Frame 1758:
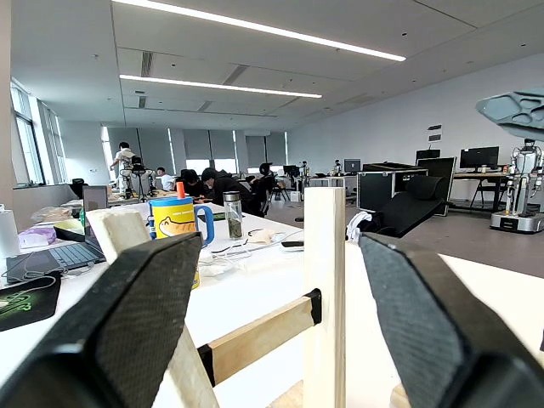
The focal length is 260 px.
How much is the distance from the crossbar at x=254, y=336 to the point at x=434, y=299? roughly 14.7 cm
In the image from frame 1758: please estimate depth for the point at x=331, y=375 roughly 21.6 cm
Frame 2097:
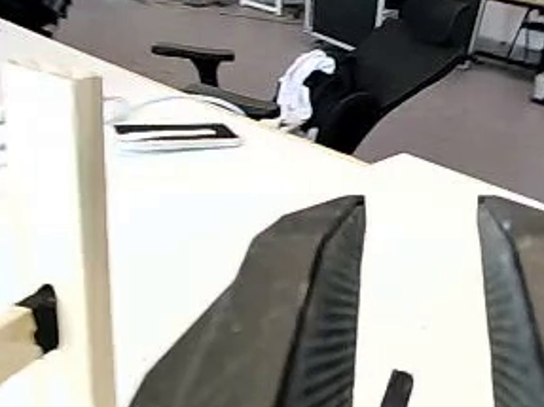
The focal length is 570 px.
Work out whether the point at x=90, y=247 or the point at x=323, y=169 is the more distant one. the point at x=323, y=169
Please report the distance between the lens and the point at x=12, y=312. roughly 21.7 cm
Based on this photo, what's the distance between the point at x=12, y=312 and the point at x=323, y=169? roughly 51.4 cm
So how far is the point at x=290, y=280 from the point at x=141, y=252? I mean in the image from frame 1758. roughly 53.6 cm
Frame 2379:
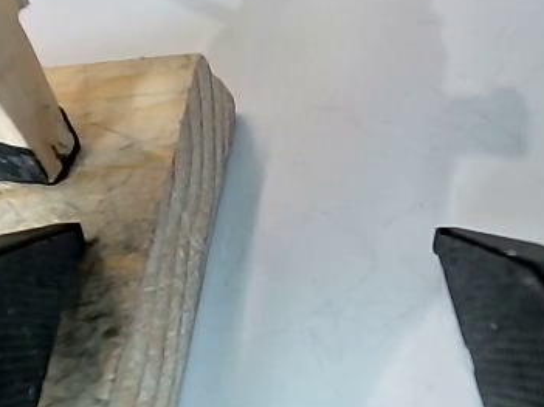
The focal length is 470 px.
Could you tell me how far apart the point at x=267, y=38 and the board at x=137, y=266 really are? roughly 9.9 cm
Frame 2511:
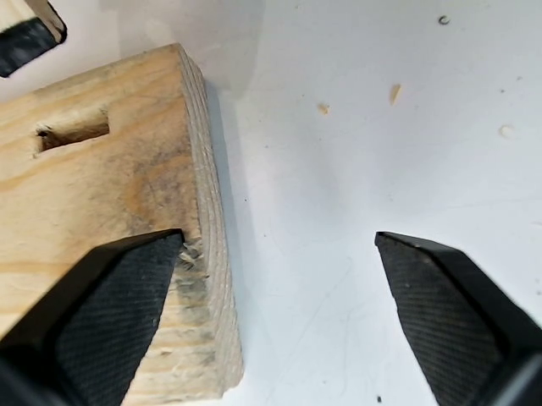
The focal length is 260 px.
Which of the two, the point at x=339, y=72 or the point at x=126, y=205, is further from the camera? the point at x=339, y=72
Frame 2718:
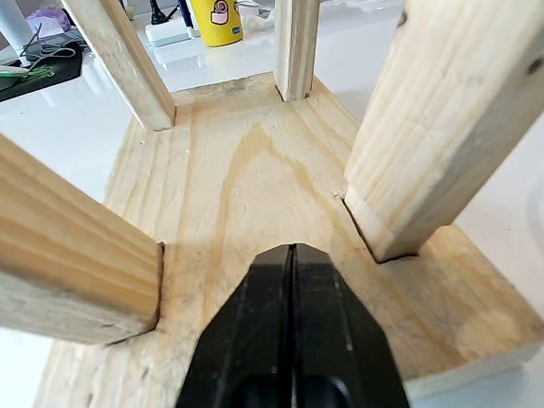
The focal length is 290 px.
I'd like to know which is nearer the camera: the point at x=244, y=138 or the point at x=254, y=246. the point at x=254, y=246
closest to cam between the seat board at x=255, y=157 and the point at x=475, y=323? the point at x=475, y=323
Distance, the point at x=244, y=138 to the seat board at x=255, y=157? roughly 2.5 cm
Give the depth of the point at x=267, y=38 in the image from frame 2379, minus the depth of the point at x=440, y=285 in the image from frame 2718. 7.2 cm
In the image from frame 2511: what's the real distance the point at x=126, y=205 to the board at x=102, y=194 roughly 1.2 cm
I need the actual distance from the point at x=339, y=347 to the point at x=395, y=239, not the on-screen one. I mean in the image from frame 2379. roughly 3.0 cm
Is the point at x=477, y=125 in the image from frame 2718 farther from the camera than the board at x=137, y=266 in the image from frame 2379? no
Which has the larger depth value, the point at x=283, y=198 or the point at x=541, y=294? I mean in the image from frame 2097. the point at x=283, y=198
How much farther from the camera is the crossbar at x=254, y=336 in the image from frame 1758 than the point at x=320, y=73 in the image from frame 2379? 3.3 cm
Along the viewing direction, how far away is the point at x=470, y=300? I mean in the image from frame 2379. roughly 8.6 cm
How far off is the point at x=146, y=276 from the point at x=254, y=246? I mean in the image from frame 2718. roughly 4.0 cm
